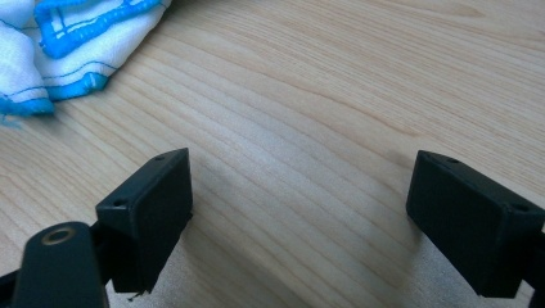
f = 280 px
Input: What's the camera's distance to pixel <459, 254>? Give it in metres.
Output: 0.070 m
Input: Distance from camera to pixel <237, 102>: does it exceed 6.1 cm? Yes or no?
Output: yes
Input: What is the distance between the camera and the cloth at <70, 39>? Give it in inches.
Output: 5.0 in
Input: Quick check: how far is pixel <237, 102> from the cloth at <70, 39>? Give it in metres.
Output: 0.083 m
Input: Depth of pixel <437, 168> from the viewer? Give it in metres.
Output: 0.076 m
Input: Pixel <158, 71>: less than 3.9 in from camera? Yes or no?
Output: no
